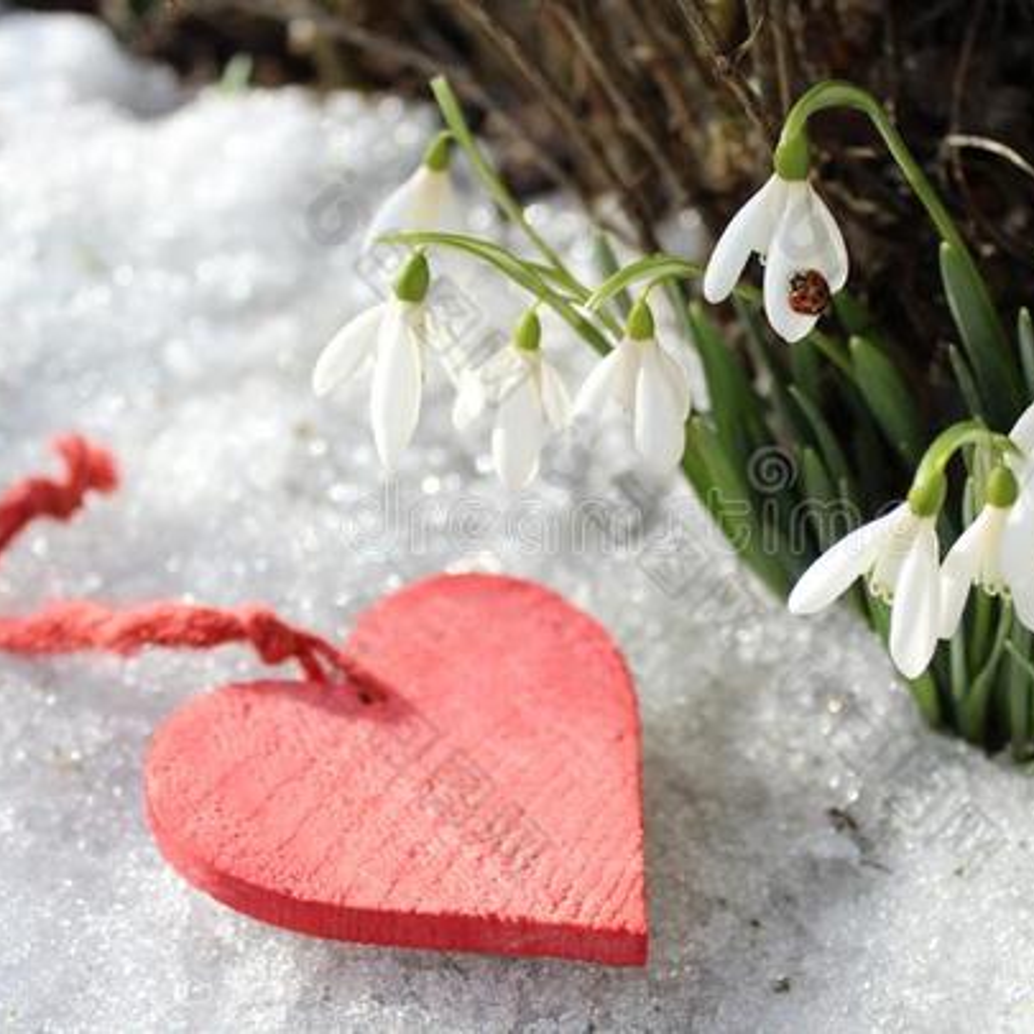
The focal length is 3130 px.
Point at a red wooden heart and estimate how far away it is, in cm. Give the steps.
Position in the image: (425, 785)
Endpoints: (149, 800), (639, 774)
Span in pixels = √((639 - 149)² + (800 - 774)²) = 491 px
Physical span ≈ 6.5 cm
Depth = focal length · physical span / span in pixels = 3130 · 6.5 / 491 = 41.4 cm
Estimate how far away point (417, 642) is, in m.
0.442
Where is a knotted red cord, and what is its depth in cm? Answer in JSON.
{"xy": [103, 619], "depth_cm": 44.9}
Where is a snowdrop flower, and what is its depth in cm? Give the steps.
Position in the image: (389, 358)
Endpoints: (381, 463), (414, 254)
Span in pixels = √((414 - 381)² + (463 - 254)²) = 212 px
Physical span ≈ 2.6 cm
Depth = focal length · physical span / span in pixels = 3130 · 2.6 / 212 = 38.4 cm
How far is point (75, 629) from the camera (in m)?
0.450
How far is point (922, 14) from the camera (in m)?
0.459
